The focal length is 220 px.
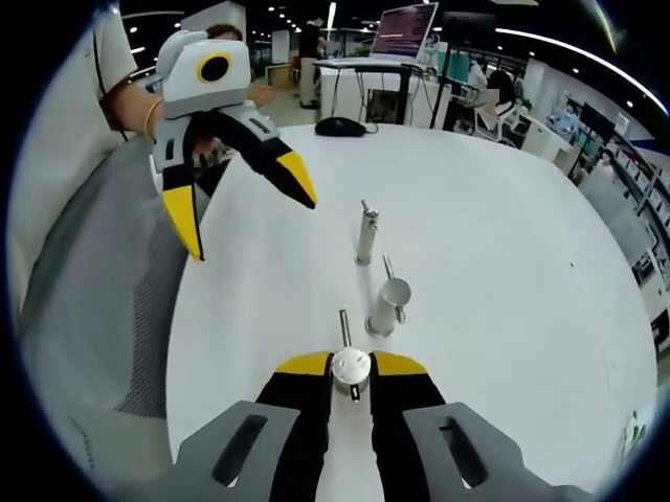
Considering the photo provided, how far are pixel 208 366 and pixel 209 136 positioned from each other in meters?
0.21

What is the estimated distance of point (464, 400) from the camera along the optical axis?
0.14 meters

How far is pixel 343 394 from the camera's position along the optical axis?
0.15 metres

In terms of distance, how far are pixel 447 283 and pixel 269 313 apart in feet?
0.58

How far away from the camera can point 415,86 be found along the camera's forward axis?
144.3cm

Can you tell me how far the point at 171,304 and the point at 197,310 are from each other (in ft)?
0.23

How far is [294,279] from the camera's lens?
21.0 cm

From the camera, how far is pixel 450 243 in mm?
249

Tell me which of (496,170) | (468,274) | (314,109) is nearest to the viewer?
(468,274)

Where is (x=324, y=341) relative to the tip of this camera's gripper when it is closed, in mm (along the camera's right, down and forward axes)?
(-22, 9, 49)

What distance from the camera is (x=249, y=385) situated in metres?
0.14

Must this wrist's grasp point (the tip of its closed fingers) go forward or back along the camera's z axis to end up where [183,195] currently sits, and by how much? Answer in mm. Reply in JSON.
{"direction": "back", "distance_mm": 20}

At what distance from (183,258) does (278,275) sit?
15.2 centimetres

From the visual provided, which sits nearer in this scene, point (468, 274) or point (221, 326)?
point (221, 326)

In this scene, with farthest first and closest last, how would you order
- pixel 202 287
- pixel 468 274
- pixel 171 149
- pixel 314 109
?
1. pixel 314 109
2. pixel 468 274
3. pixel 202 287
4. pixel 171 149

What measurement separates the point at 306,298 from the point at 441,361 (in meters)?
0.13

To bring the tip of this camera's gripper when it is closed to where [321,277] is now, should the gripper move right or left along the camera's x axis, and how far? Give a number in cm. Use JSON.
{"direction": "left", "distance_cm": 2.7}

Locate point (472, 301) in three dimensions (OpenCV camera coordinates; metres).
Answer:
(0.131, 0.048, 0.201)

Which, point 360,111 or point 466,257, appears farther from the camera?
point 360,111

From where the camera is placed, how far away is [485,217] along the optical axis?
0.944ft

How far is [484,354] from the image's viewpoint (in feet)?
0.54

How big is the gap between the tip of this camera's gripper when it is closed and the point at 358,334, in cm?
5.5

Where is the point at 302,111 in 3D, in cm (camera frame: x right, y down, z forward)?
(-66.6, -219.0, 281.0)

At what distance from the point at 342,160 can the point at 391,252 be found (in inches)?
8.15

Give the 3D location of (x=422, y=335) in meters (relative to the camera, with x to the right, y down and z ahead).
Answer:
(0.068, 0.070, 0.180)

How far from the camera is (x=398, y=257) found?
23.2 centimetres

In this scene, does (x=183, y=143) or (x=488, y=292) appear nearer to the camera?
(x=183, y=143)
